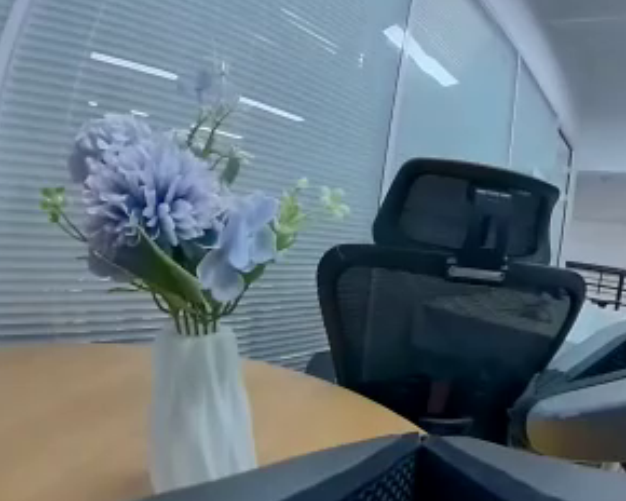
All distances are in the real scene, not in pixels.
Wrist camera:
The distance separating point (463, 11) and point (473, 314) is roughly 160.1 cm.
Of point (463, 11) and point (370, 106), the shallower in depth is point (370, 106).
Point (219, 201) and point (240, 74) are 80.6 cm apart.
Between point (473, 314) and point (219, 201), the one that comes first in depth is point (219, 201).
